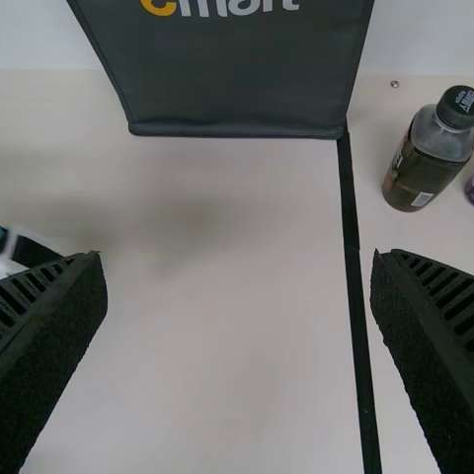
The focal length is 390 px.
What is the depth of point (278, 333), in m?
0.429
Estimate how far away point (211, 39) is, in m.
0.404
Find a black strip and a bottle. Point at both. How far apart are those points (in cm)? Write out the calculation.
Black strip: pixel (346, 167), depth ~ 52.3 cm
Bottle: pixel (437, 145), depth ~ 38.2 cm
Difference across the image ~ 6.3 cm
Depth difference = 52.3 - 38.2 = 14.1 cm
Total distance = sqrt(difference across the image**2 + depth difference**2) = sqrt(6.3**2 + 14.1**2) = 15.4 cm
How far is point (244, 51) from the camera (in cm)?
41.9
